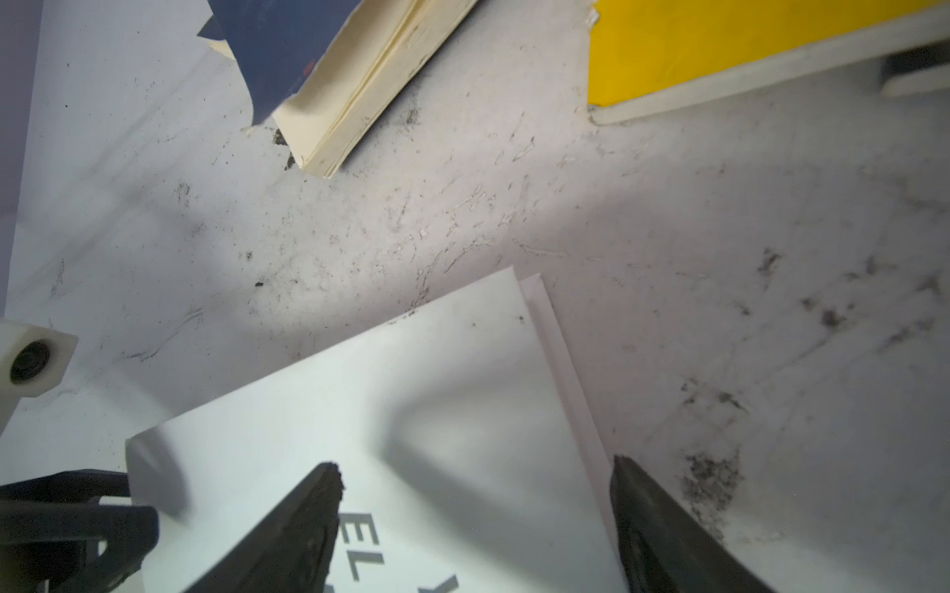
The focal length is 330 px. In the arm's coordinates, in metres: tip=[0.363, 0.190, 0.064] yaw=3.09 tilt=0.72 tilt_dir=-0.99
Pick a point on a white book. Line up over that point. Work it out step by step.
White book: pixel (433, 404)
Going straight down, the gripper lands at: (470, 473)
Gap right in the picture: about -0.011 m
Gap up in the picture: about 0.017 m
Picture right, in the arm's axes = (cos(yaw), sin(yaw)) = (cos(3.09), sin(3.09)) = (-0.999, 0.052)
Picture up, in the arm's axes = (-sin(yaw), cos(yaw)) = (-0.052, -0.999)
Move = gap right * picture right + gap up * picture up = -0.011 * (-0.999, 0.052) + 0.017 * (-0.052, -0.999) = (0.010, -0.018) m
Goal = tip + move = (0.363, 0.190) + (0.010, -0.018) = (0.373, 0.172) m
Length of the move = sqrt(0.010^2 + (-0.018)^2) = 0.021 m
Already lined up (within 0.02 m)? 0.021 >= 0.02, so no
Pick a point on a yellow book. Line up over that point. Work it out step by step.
Yellow book: pixel (678, 54)
Going straight down, the gripper lands at: (470, 473)
Gap right in the picture: about 0.060 m
Gap up in the picture: about 0.117 m
Picture right, in the arm's axes = (cos(yaw), sin(yaw)) = (cos(3.09), sin(3.09)) = (-0.999, 0.052)
Picture up, in the arm's axes = (-sin(yaw), cos(yaw)) = (-0.052, -0.999)
Move = gap right * picture right + gap up * picture up = 0.060 * (-0.999, 0.052) + 0.117 * (-0.052, -0.999) = (-0.066, -0.114) m
Goal = tip + move = (0.363, 0.190) + (-0.066, -0.114) = (0.297, 0.076) m
Length of the move = sqrt((-0.066)^2 + (-0.114)^2) = 0.132 m
Already lined up (within 0.02 m)? 0.132 >= 0.02, so no
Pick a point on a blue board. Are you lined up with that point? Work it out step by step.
Blue board: pixel (278, 33)
Going straight down, the gripper lands at: (470, 473)
Gap right in the picture: about -0.103 m
Gap up in the picture: about 0.170 m
Picture right, in the arm's axes = (cos(yaw), sin(yaw)) = (cos(3.09), sin(3.09)) = (-0.999, 0.052)
Picture up, in the arm's axes = (-sin(yaw), cos(yaw)) = (-0.052, -0.999)
Move = gap right * picture right + gap up * picture up = -0.103 * (-0.999, 0.052) + 0.170 * (-0.052, -0.999) = (0.094, -0.175) m
Goal = tip + move = (0.363, 0.190) + (0.094, -0.175) = (0.457, 0.015) m
Length of the move = sqrt(0.094^2 + (-0.175)^2) = 0.199 m
Lined up (within 0.02 m)? 0.199 >= 0.02, so no
